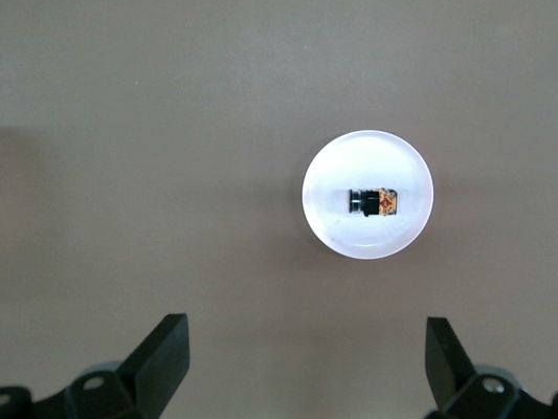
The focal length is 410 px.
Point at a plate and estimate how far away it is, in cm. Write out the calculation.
Pixel: (365, 157)
Endpoints: (321, 241), (414, 148)
Span in the image = √((414 - 321)² + (241 - 148)²) = 132 px
True span ≈ 18.7 cm
Depth = focal length · true span / span in the image = 410 · 18.7 / 132 = 58.1 cm
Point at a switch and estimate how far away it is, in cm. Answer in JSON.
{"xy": [374, 202], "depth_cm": 56.2}
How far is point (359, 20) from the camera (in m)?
0.554
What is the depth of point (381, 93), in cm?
57.0
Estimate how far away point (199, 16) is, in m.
0.549
